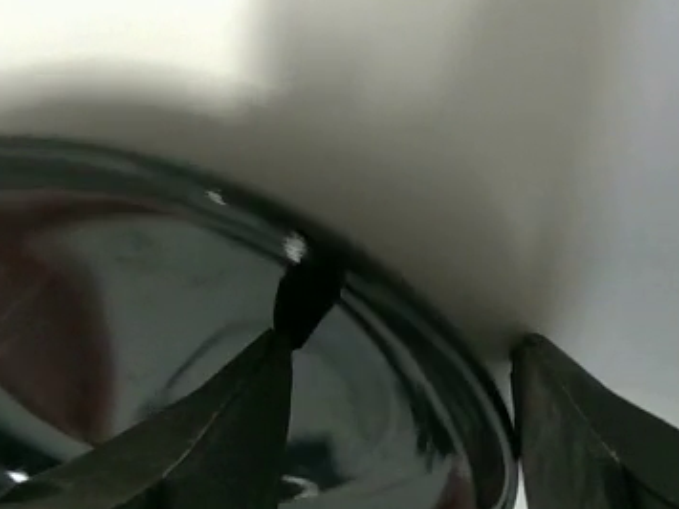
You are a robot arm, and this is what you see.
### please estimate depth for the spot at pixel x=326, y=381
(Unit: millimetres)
Maybe 152mm.

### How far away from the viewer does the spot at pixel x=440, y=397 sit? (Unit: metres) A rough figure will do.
Close to 0.15m.

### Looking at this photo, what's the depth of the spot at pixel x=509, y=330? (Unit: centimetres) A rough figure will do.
The spot at pixel x=509, y=330 sits about 14cm away.

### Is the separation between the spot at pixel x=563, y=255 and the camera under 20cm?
yes

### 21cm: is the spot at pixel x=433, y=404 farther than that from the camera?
no

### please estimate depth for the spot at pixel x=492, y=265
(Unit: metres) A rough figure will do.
Around 0.13m.

